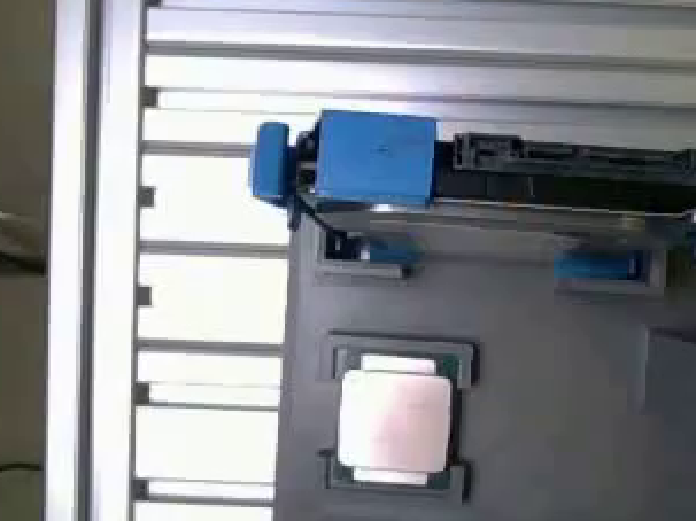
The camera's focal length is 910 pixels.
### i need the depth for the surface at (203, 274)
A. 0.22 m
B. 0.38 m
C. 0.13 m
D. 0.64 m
B

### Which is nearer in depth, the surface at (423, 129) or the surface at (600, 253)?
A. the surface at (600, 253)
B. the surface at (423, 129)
B

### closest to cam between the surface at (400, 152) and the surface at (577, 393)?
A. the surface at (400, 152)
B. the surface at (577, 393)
A

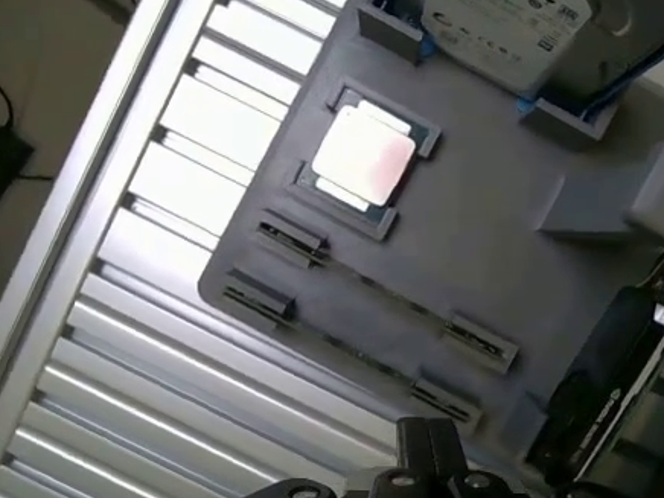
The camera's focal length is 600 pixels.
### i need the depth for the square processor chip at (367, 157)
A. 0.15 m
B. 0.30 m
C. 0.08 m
B

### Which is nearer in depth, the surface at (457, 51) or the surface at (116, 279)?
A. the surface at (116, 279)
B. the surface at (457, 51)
B

